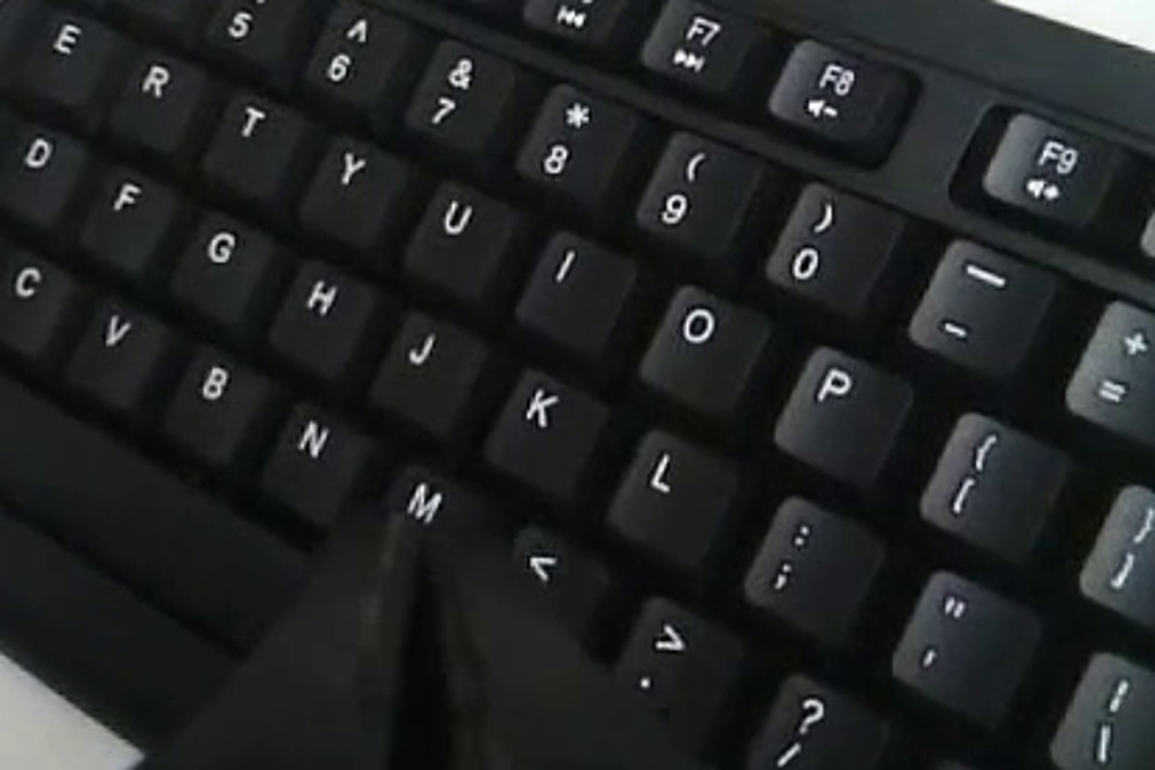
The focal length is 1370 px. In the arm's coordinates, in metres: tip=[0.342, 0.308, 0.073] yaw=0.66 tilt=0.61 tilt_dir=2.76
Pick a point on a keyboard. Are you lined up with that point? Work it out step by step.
Keyboard: pixel (188, 154)
Where the gripper would land, going straight down: (573, 630)
Offset right in the picture ≈ -0.062 m
Offset up in the picture ≈ 0.071 m
Picture right, in the arm's axes = (cos(yaw), sin(yaw)) = (cos(0.66), sin(0.66)) = (0.790, 0.613)
Picture up, in the arm's axes = (-sin(yaw), cos(yaw)) = (-0.613, 0.790)
Move = offset right * picture right + offset up * picture up = -0.062 * (0.790, 0.613) + 0.071 * (-0.613, 0.790) = (-0.093, 0.018) m
New position = tip + move = (0.342, 0.308) + (-0.093, 0.018) = (0.249, 0.326) m
Distance to move = sqrt((-0.093)^2 + 0.018^2) = 0.095 m
Lined up (within 0.02 m)? 0.095 >= 0.02, so no
